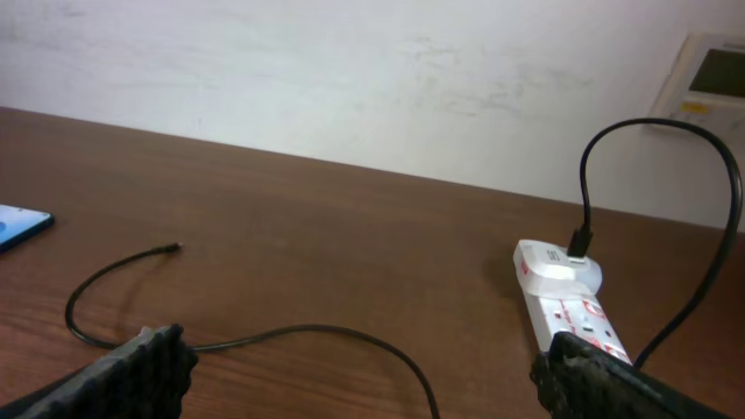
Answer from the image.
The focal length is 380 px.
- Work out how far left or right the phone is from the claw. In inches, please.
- left: 13.7 inches
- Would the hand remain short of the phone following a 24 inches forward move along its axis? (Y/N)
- N
